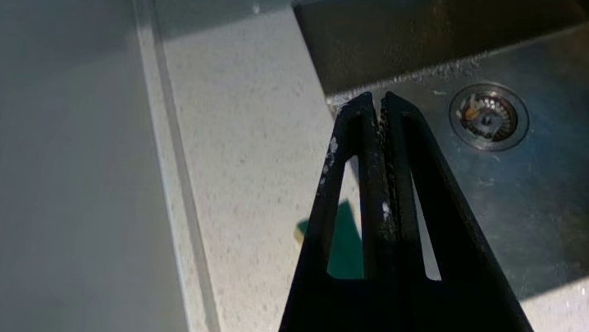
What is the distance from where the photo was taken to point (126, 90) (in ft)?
1.224

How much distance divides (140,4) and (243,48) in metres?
0.095

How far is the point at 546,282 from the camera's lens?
0.536 meters

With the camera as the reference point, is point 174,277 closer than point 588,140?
Yes

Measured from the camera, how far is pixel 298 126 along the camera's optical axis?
44.5cm

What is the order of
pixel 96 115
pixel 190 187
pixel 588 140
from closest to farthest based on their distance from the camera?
pixel 96 115, pixel 190 187, pixel 588 140

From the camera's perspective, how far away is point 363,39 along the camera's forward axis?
57.3 cm

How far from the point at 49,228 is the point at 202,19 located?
1.039 feet

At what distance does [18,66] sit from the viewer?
231 mm

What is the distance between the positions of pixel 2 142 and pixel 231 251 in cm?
22.5

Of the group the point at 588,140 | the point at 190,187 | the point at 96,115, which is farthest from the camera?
the point at 588,140

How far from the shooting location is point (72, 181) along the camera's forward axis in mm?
254

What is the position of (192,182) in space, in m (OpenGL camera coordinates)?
(-0.080, -0.012, -0.433)

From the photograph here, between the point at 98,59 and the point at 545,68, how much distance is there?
1.774 ft

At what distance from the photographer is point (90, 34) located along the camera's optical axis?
332mm

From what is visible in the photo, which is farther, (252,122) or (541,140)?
(541,140)

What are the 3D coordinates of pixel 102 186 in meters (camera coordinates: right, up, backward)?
(-0.100, -0.010, -0.288)

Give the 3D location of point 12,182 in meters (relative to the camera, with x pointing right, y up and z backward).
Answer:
(-0.104, -0.005, -0.205)

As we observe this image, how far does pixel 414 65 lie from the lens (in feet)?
2.086

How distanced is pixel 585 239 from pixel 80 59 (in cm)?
51.5

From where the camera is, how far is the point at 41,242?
0.703ft

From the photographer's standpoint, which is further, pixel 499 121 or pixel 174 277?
pixel 499 121

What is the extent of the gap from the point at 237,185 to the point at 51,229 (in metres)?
0.212
